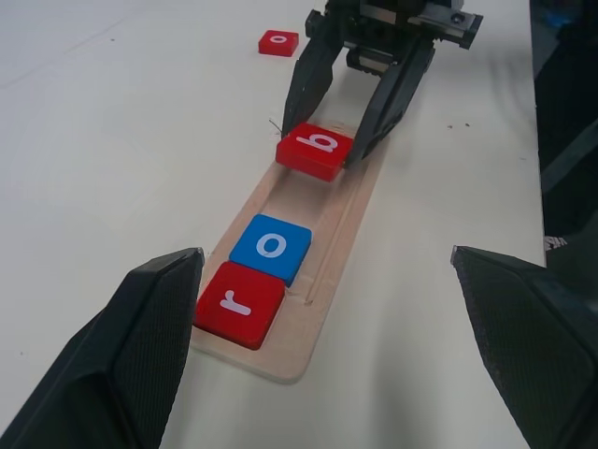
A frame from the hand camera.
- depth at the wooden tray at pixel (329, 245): 177 mm
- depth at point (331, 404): 137 mm
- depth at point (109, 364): 58 mm
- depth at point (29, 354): 144 mm
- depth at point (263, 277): 152 mm
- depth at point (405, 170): 219 mm
